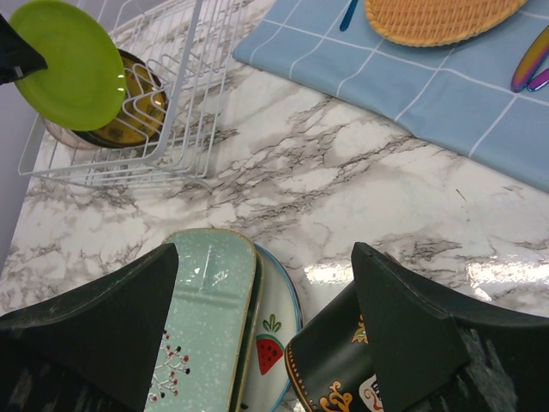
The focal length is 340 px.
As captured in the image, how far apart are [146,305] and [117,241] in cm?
45.8

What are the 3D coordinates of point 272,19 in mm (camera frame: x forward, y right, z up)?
(506, -7, 285)

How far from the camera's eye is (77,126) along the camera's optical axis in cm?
42.0

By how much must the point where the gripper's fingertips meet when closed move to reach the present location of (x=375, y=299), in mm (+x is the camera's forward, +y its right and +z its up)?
(-35, 39, -12)

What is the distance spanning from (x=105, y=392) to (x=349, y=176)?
0.321 meters

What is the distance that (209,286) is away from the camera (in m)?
0.358

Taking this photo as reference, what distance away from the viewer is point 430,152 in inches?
13.24

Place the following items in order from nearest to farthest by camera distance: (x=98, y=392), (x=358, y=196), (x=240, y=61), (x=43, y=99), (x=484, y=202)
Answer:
(x=98, y=392) → (x=484, y=202) → (x=358, y=196) → (x=43, y=99) → (x=240, y=61)

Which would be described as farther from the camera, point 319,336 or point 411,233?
point 411,233

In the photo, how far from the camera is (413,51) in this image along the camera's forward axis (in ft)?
1.234

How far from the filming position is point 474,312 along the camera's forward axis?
0.233 ft

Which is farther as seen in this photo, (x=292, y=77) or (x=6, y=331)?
(x=292, y=77)

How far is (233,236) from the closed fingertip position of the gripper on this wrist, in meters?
0.201

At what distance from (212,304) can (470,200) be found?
10.62 inches

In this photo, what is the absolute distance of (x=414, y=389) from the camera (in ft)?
0.270

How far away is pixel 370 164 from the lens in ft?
1.192

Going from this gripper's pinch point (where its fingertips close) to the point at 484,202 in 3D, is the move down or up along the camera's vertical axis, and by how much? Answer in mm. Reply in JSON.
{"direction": "up", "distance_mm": 24}

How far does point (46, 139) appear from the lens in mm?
743

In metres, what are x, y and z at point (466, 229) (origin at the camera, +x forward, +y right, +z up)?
(0.301, 0.170, -0.020)

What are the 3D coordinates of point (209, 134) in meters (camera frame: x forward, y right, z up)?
(0.496, -0.099, 0.108)

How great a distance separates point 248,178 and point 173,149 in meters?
0.162

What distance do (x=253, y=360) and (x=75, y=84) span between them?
40.2cm

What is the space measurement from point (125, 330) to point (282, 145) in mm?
353

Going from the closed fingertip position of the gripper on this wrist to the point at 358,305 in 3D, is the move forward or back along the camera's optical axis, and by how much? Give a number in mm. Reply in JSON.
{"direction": "forward", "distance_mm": 83}

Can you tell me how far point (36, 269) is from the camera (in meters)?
0.609

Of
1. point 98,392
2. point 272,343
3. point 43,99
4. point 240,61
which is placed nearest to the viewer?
point 98,392

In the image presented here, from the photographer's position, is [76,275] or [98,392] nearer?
[98,392]
